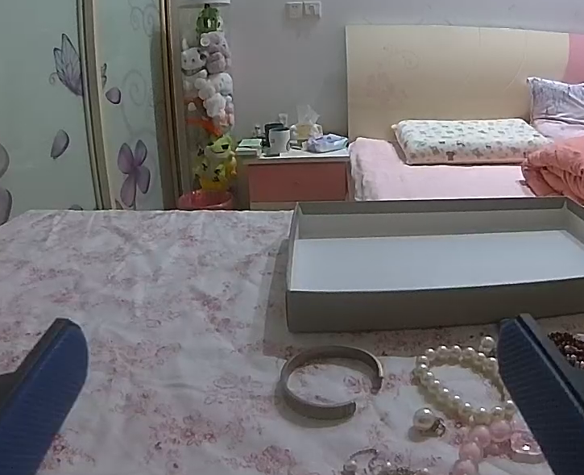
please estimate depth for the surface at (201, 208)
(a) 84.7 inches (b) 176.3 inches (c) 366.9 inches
a
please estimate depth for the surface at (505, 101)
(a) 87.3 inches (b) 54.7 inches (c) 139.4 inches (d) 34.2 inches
a
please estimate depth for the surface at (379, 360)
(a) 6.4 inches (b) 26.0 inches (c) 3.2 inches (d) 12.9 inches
d
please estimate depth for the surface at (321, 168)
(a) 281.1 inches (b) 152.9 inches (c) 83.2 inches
c
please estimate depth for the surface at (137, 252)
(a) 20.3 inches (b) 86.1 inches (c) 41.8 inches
a
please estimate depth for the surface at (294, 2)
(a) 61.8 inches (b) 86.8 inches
b
